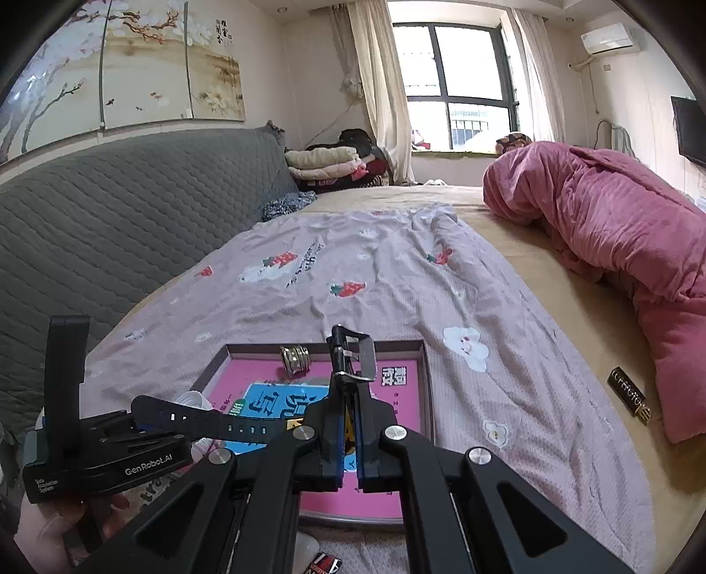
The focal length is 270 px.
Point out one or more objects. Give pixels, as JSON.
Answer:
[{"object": "pink quilt", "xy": [618, 247]}]

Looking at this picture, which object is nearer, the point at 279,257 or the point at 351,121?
the point at 279,257

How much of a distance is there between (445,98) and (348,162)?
2147mm

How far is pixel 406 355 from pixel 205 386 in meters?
0.286

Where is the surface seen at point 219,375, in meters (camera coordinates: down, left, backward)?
(0.101, 0.199, -0.368)

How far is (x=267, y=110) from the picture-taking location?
5.724 ft

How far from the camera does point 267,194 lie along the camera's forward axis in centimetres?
142.0

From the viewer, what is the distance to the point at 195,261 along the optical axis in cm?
91.0

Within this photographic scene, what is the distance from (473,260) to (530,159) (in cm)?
41.5

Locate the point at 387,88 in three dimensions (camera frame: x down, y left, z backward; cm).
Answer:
(-208.3, -35.1, -191.1)

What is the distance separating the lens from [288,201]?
142.7 centimetres

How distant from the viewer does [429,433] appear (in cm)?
23.6

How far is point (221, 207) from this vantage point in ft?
3.487

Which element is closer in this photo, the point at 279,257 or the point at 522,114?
the point at 279,257

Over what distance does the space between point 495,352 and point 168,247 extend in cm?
99.3

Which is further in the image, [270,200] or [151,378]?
[270,200]

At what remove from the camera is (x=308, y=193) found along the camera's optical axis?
159.9 cm

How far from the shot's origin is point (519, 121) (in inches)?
90.57
